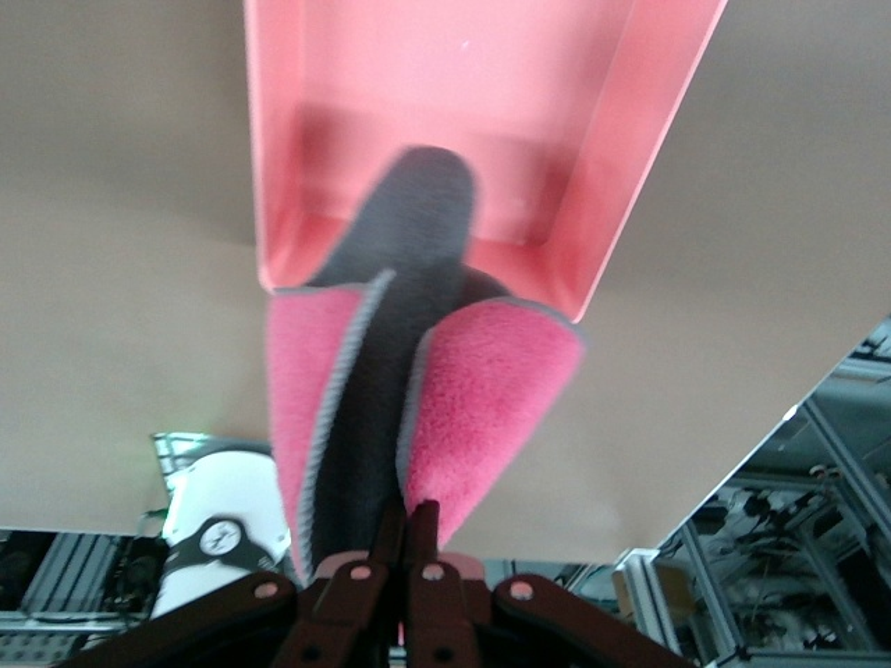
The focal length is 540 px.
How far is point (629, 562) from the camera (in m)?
0.94
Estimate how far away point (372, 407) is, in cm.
17.2
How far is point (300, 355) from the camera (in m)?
0.17
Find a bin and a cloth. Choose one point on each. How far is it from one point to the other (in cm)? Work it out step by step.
Bin: at (557, 84), depth ~ 39.6 cm
Cloth: at (487, 390), depth ~ 17.5 cm
Gap across the image ~ 21.5 cm
Depth gap = 39.6 - 17.5 = 22.1 cm
Distance = sqrt(gap across the image**2 + depth gap**2) = sqrt(21.5**2 + 22.1**2) = 30.8 cm
